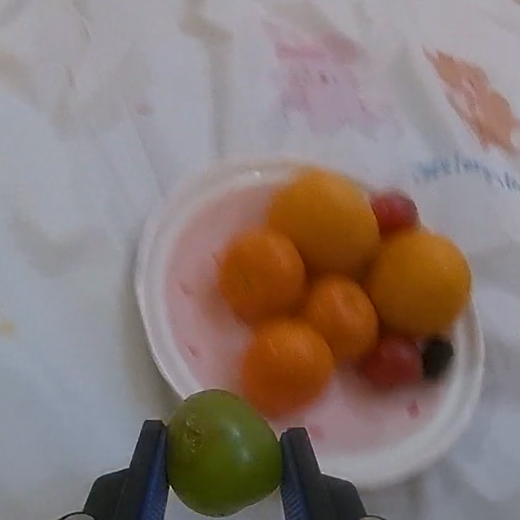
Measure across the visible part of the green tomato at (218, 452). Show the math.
Real size: about 3.1 cm
Edges: (189, 396), (247, 505)
Apparent size = sqrt((247 - 189)^2 + (505 - 396)^2) = 123 px
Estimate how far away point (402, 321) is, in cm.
23.0
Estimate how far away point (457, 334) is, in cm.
25.0
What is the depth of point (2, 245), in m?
0.218
